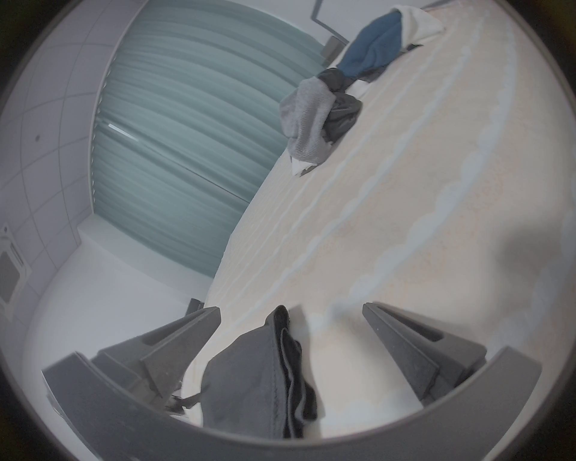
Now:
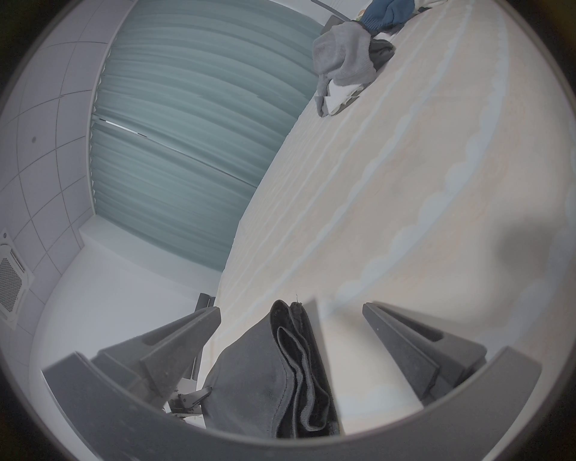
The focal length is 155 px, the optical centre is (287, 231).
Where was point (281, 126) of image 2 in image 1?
[275, 145]
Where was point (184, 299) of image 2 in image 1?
[177, 303]
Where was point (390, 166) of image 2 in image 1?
[288, 283]
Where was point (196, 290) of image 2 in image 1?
[187, 295]
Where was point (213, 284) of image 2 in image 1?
[203, 290]
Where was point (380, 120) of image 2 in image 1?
[305, 226]
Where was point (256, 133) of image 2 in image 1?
[251, 151]
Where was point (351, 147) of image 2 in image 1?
[286, 238]
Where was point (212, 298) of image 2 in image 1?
[202, 304]
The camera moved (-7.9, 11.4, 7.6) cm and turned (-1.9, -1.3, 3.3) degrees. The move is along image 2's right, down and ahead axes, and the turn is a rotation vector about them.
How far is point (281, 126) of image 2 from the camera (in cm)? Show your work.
In image 1: (275, 145)
Lens distortion: too large to triangulate
Depth by eye ≈ 124.3 cm
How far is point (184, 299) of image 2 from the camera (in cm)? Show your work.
In image 1: (177, 303)
Lens distortion: too large to triangulate
Depth by eye ≈ 202.0 cm
